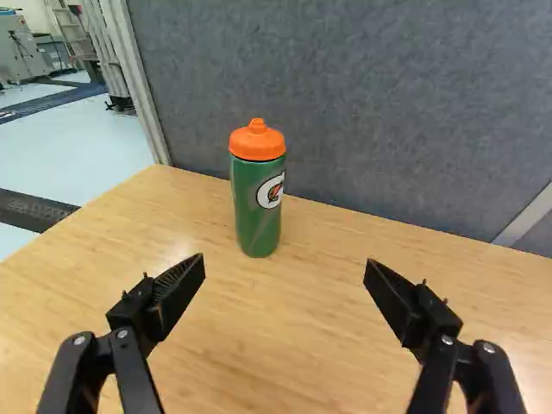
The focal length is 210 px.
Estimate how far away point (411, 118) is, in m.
0.360
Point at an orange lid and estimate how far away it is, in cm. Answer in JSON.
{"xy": [255, 142], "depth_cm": 23.7}
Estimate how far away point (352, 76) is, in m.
0.346
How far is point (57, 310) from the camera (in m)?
0.275
